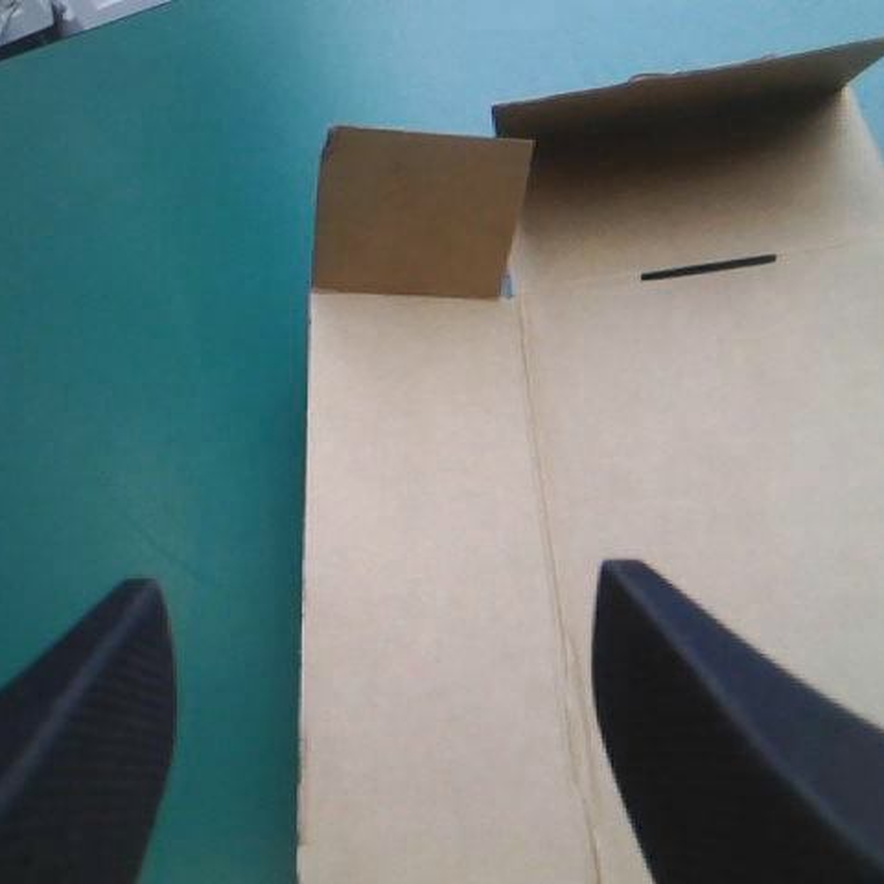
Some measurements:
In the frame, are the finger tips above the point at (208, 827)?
yes
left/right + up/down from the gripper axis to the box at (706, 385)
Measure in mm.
right 147 mm, down 65 mm
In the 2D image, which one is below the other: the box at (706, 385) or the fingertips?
the fingertips
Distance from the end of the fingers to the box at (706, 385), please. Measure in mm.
316 mm
